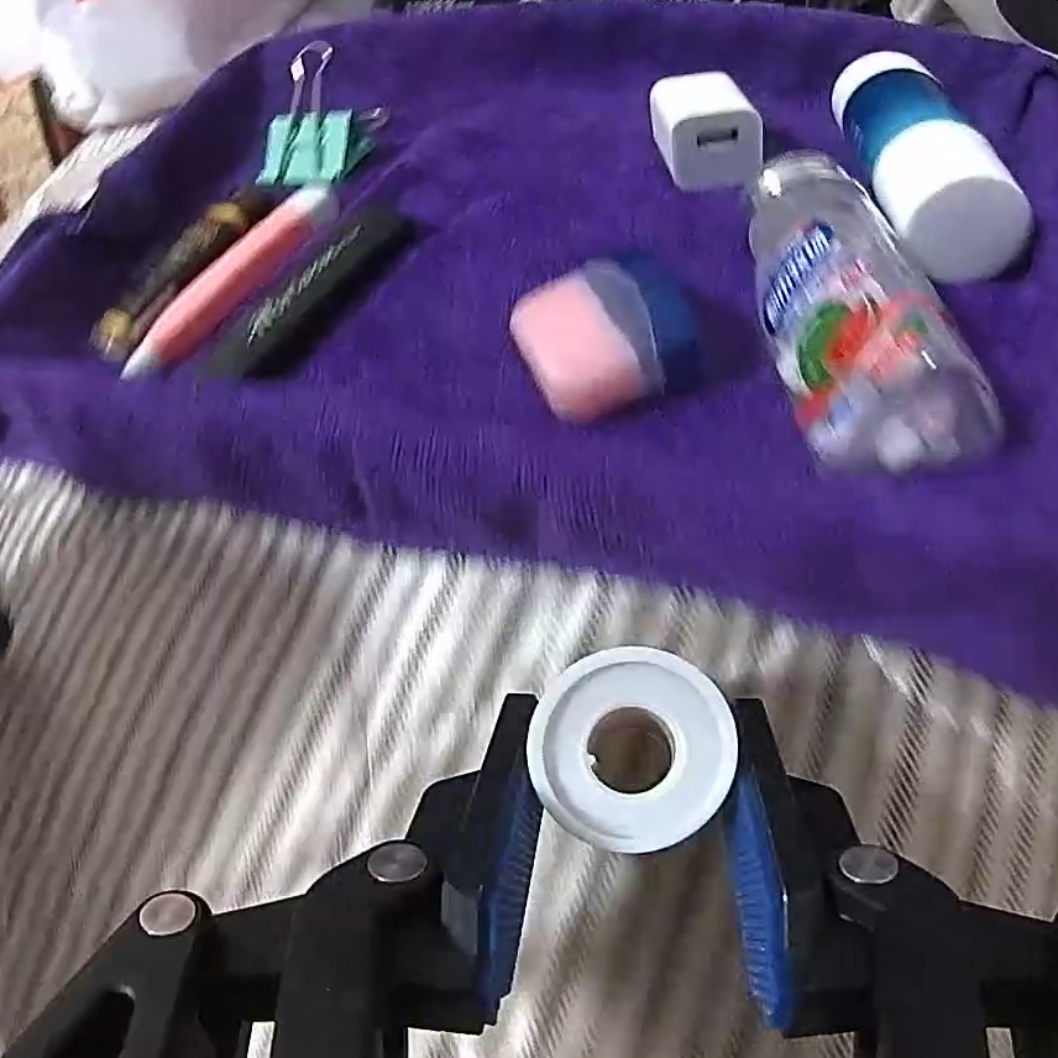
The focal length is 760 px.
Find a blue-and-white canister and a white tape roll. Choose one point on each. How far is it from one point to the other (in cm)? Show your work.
Blue-and-white canister: at (958, 211), depth ~ 16.0 cm
White tape roll: at (634, 731), depth ~ 10.5 cm
Gap in the image plane ~ 13.0 cm
Depth gap = 16.0 - 10.5 = 5.5 cm
Distance = sqrt(gap in the image plane**2 + depth gap**2) = sqrt(13.0**2 + 5.5**2) = 14.1 cm
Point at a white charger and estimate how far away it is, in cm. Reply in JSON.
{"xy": [703, 122], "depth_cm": 19.2}
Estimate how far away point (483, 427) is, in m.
0.127
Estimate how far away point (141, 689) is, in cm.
14.7
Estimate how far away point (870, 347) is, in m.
0.130
